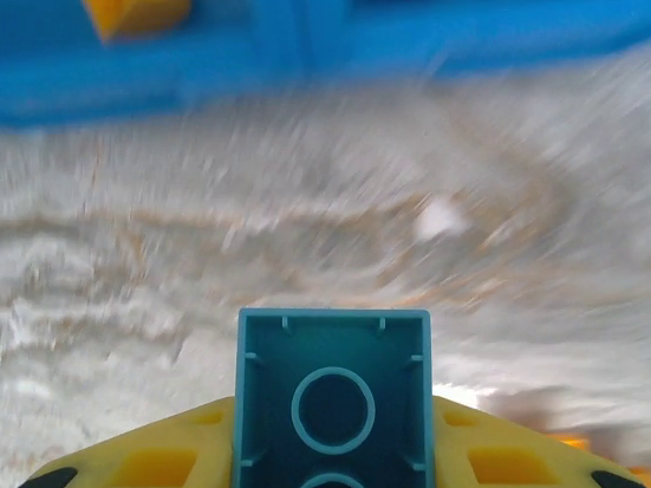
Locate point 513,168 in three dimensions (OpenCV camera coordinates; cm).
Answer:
(8.1, -3.3, 20.0)

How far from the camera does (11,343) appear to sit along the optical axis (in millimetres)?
208

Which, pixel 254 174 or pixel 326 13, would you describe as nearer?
pixel 326 13

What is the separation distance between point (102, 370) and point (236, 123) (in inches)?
5.02

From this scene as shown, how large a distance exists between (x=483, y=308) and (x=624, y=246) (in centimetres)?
6.8

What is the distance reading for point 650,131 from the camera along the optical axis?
0.651 ft

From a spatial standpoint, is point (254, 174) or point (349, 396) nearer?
point (349, 396)

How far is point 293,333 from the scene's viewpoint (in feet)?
0.266

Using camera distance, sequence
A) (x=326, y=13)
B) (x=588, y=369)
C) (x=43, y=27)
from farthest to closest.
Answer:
1. (x=588, y=369)
2. (x=43, y=27)
3. (x=326, y=13)

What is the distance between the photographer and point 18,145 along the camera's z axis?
0.198m

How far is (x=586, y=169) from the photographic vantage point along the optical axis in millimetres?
200

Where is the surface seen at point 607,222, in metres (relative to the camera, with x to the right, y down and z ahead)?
(0.124, -0.009, 0.203)

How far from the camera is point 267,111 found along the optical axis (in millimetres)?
197

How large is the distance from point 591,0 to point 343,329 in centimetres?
13.0

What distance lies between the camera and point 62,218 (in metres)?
0.202

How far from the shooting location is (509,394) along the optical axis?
0.697ft

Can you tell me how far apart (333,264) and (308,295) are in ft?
0.059

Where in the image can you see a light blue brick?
[332, 425]
